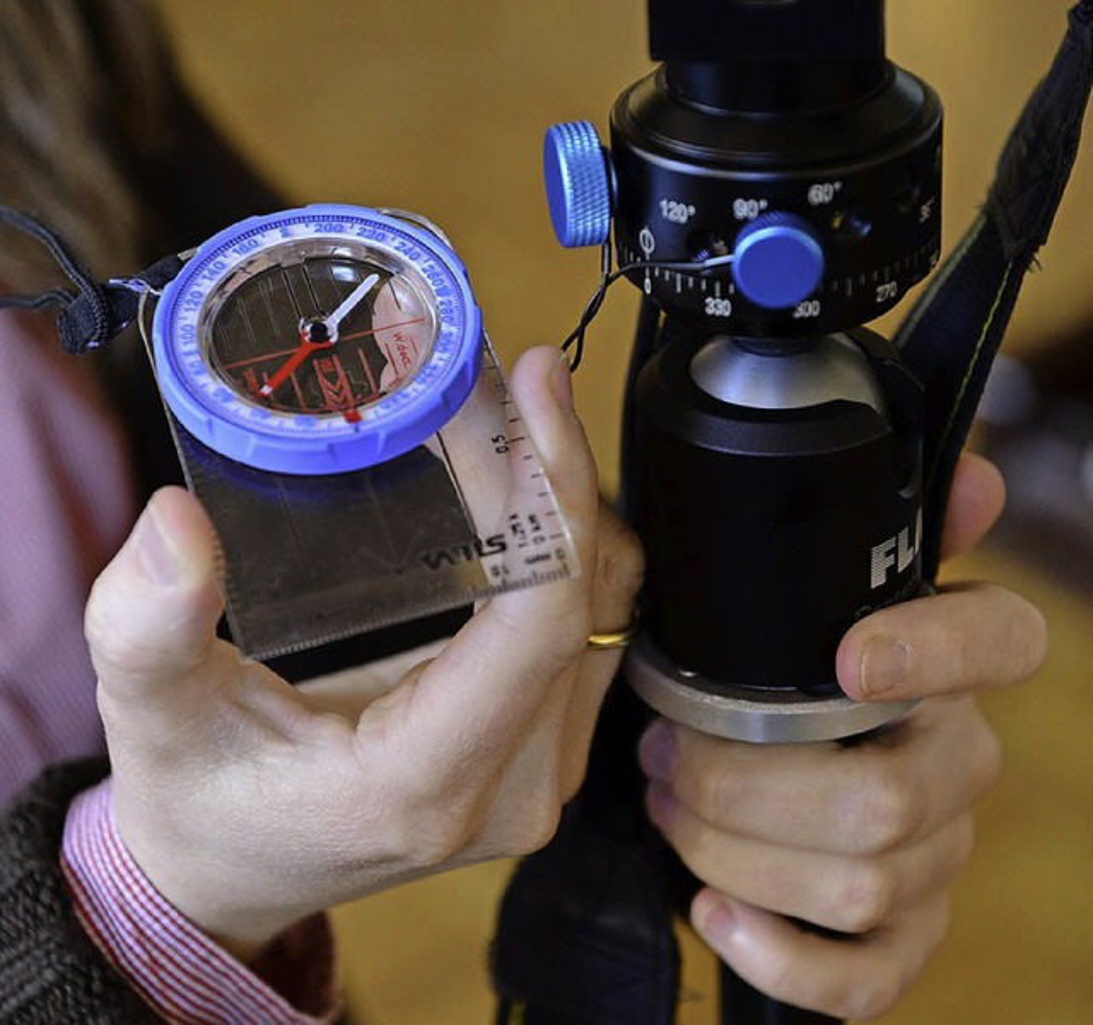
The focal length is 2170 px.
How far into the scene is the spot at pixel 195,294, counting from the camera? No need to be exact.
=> 0.35 m.
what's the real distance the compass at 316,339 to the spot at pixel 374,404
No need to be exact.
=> 0.02 m.
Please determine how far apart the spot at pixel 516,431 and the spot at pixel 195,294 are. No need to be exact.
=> 0.06 m.
